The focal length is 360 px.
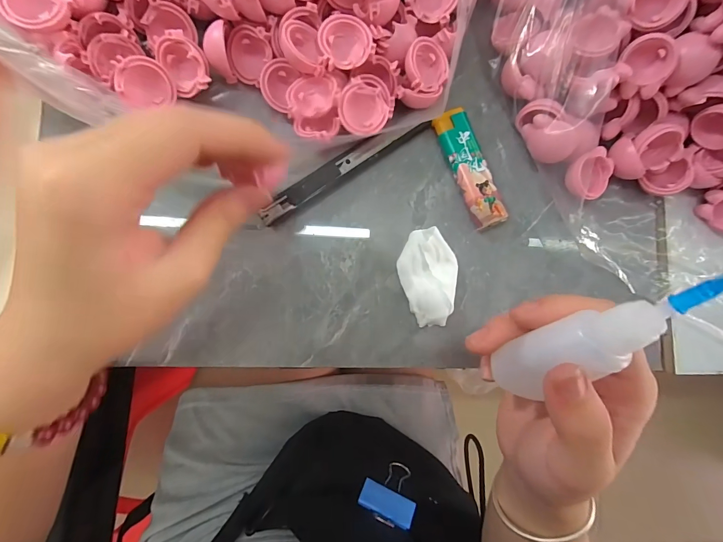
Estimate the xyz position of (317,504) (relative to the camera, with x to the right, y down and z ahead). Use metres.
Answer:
(-0.038, 0.201, 0.306)

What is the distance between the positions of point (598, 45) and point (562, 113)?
0.044m

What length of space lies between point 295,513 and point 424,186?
29.0cm

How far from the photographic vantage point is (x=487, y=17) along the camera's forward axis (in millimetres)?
241

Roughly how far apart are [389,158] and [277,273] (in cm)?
10.4

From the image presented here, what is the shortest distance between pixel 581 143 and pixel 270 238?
21.0 centimetres

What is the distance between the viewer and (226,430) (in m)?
0.349

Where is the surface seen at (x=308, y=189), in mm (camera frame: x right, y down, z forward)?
(-32, -49, 215)

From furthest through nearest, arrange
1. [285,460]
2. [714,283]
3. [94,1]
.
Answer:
[285,460], [94,1], [714,283]

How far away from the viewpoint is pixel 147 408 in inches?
22.21

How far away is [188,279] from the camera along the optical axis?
0.478 ft

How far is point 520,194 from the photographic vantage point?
0.243 metres

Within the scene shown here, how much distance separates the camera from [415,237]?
0.745 ft

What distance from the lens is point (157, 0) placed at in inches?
7.84

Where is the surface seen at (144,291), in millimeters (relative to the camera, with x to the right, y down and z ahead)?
(-80, 8, 132)

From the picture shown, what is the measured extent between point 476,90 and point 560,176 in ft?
0.271

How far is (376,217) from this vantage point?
0.230m

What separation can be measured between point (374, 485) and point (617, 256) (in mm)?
241

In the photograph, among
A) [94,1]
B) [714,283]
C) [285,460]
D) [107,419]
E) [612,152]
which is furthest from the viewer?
[107,419]

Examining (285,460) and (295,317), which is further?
(285,460)

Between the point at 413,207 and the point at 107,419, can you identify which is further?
the point at 107,419

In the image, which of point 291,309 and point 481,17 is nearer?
point 291,309

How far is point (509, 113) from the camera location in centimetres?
24.4
